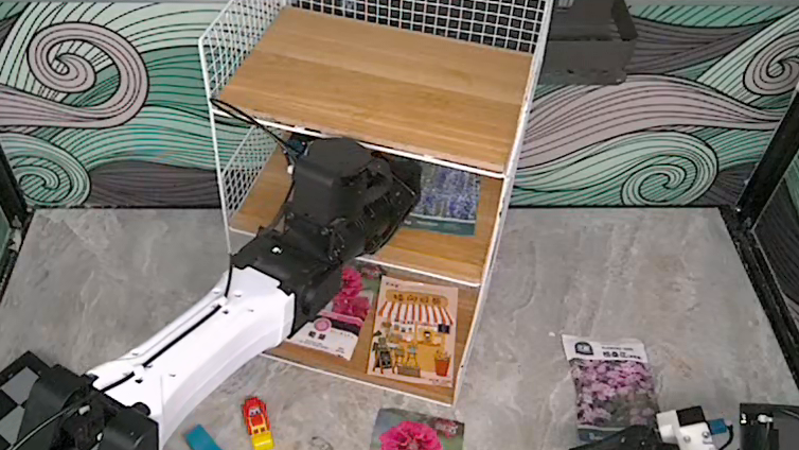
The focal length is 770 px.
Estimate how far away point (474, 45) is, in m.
0.830
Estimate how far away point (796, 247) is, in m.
1.159
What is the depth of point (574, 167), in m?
1.226
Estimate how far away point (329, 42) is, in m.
0.832
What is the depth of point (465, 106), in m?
0.757
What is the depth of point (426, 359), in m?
1.040
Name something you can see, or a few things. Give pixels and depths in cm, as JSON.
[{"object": "teal toy block", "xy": [196, 436], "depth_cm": 96.8}, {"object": "black box on rail", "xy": [595, 36], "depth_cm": 97.3}, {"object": "red yellow toy car", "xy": [255, 412], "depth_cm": 97.6}]
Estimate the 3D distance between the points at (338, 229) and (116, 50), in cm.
57.5
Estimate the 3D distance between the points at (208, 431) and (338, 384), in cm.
18.1
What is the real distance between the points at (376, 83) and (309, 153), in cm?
15.7
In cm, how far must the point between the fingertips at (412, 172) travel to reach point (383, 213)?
12.1
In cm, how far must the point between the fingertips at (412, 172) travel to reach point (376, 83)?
12.2
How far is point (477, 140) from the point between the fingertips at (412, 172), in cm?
15.1
